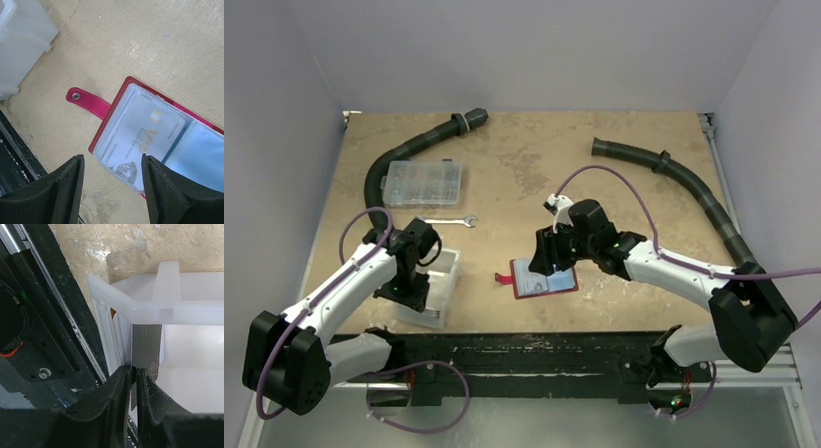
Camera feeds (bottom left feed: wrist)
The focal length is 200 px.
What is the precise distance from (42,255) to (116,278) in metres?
0.067

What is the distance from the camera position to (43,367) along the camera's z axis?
24.4cm

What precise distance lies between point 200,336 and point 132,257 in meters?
0.094

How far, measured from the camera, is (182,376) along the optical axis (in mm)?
194

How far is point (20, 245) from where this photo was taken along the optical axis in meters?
0.174

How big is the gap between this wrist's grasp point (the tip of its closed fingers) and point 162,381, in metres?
0.062

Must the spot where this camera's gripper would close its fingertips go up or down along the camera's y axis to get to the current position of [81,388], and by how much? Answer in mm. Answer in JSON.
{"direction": "down", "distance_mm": 40}

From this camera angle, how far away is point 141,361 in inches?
5.82

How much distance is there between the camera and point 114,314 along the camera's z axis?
121 mm

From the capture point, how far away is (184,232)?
13.7 cm

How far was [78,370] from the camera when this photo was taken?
0.794ft

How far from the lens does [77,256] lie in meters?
0.168

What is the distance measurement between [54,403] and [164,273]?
0.236m

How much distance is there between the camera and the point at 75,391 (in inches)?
10.50

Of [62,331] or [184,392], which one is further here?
[62,331]

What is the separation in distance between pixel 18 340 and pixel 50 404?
0.378 feet

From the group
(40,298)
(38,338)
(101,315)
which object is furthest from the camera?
(38,338)

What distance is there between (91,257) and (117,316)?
6.9cm

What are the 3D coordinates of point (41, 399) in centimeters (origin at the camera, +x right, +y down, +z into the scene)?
(-9.4, 8.5, 28.8)

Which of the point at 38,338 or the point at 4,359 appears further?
the point at 4,359

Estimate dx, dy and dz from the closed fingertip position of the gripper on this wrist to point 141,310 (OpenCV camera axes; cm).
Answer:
(-0.3, -3.6, -5.5)

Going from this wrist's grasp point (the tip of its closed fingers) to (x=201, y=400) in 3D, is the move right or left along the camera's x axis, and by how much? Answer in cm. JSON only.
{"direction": "right", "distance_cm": 6.4}

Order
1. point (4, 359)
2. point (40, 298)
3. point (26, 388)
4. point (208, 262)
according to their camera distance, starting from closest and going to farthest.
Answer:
point (208, 262) → point (40, 298) → point (4, 359) → point (26, 388)

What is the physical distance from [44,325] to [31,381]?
0.093 meters

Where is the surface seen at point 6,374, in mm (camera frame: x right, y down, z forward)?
(-128, 48, 268)

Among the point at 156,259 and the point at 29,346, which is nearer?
the point at 156,259

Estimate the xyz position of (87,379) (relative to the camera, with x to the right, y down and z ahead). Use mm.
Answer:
(-28, 52, 249)
